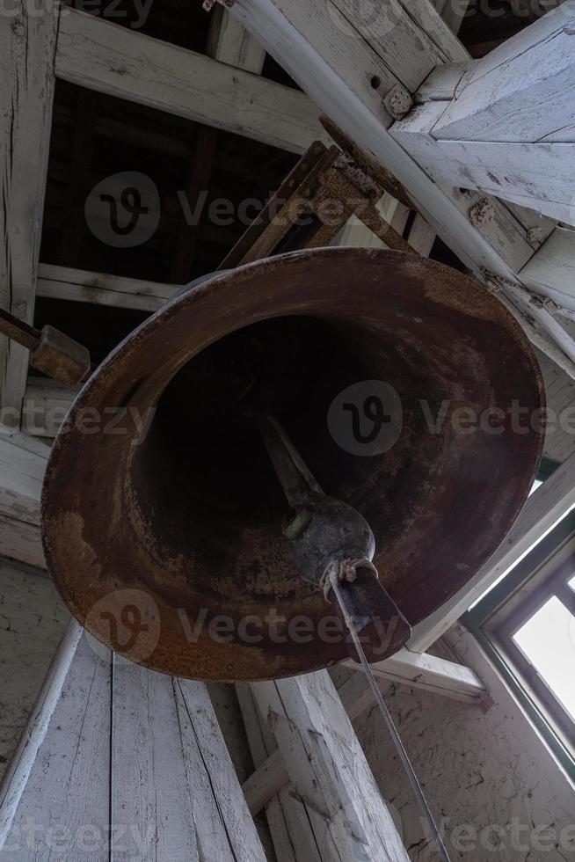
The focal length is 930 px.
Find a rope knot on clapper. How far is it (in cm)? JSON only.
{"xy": [344, 573], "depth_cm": 191.8}
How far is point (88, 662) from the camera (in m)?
2.584
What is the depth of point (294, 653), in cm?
225.2
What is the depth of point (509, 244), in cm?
254.6
